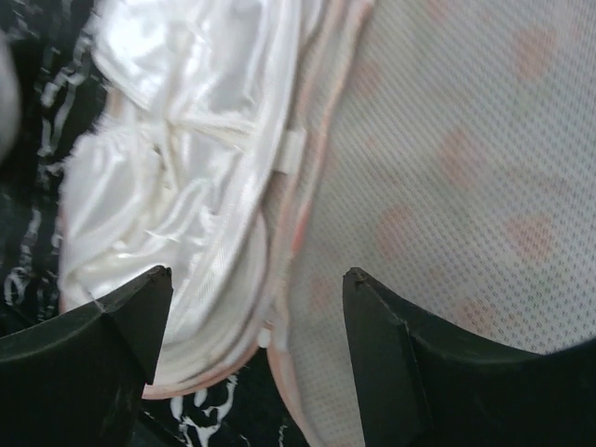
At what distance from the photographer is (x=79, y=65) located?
0.316 meters

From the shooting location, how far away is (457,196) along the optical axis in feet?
0.630

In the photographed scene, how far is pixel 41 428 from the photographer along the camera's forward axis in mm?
63

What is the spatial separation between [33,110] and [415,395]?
390mm

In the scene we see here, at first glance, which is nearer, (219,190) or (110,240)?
(219,190)

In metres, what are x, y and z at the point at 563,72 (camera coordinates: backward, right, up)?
(-0.179, 0.114, 0.065)

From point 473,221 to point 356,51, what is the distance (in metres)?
0.108

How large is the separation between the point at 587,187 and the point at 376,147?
0.091 m

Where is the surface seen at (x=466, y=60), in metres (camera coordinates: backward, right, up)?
(-0.196, 0.079, 0.077)

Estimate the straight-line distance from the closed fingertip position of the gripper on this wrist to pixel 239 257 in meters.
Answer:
0.067

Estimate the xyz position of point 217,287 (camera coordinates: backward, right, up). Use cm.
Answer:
(-20.5, -4.2, -3.3)

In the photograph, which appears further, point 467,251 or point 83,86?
point 83,86

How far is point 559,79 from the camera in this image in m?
0.179

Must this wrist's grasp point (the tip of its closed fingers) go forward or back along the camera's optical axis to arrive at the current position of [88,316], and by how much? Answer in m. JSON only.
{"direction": "back", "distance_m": 0.058}

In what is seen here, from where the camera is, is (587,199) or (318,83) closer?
(587,199)

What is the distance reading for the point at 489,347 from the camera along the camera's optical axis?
2.94 inches

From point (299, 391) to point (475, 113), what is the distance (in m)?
0.161

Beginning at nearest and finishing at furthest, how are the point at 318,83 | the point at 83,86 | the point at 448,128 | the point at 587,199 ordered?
the point at 587,199
the point at 448,128
the point at 318,83
the point at 83,86

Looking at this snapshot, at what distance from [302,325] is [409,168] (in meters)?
0.097

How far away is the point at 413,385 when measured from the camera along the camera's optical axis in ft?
0.249

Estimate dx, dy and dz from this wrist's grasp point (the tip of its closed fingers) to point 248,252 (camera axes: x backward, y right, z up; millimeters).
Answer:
(-66, -10, 3)

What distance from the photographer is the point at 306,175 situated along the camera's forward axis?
0.222 metres

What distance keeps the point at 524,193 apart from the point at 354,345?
111 millimetres

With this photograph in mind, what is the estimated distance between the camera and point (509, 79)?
0.187 metres

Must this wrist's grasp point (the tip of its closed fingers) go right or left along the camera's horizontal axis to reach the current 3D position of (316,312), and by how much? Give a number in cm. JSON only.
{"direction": "right", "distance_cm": 2.5}

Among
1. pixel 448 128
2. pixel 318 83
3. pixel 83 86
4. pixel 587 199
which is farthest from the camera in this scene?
pixel 83 86

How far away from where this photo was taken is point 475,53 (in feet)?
0.637
